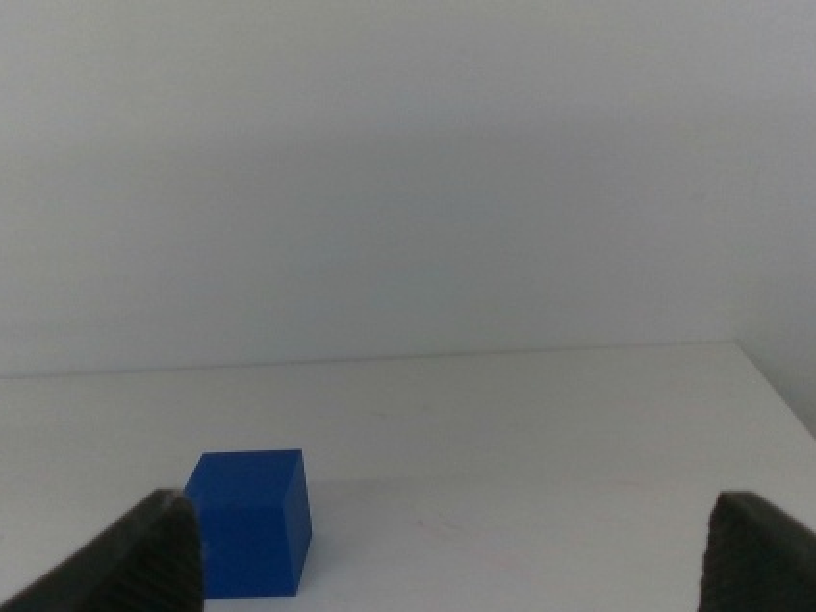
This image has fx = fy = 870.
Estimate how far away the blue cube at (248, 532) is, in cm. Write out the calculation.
Real size ~ 6.8 cm
Edge pixels: (245, 453), (252, 597)
Apparent size = sqrt((252 - 245)**2 + (597 - 453)**2) = 144 px
Distance from the camera = focal length * real size / apparent size = 870 * 6.8 / 144 = 41.1 cm
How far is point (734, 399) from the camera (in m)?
0.572
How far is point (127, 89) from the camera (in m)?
0.613
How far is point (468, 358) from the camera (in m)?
0.670
